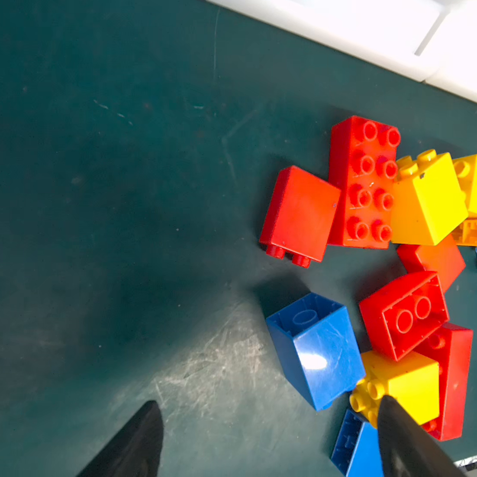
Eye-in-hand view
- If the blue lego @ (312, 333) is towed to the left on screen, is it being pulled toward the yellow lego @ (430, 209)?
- No.
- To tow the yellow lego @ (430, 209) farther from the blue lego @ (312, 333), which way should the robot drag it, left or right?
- Right.
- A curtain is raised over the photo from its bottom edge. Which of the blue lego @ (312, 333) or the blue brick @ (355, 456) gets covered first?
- The blue brick.
